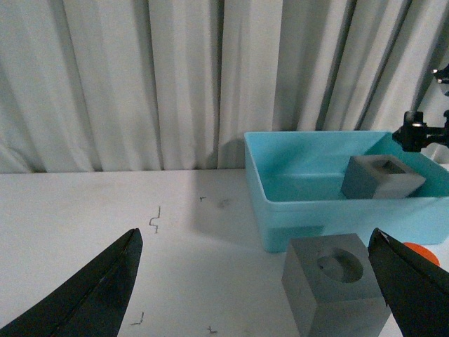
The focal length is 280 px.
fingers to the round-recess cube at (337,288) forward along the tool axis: 106 millimeters
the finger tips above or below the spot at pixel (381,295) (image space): Above
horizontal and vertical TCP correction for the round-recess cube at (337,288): Right by 104 millimeters; down by 171 millimeters
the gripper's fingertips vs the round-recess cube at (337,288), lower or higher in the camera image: Higher
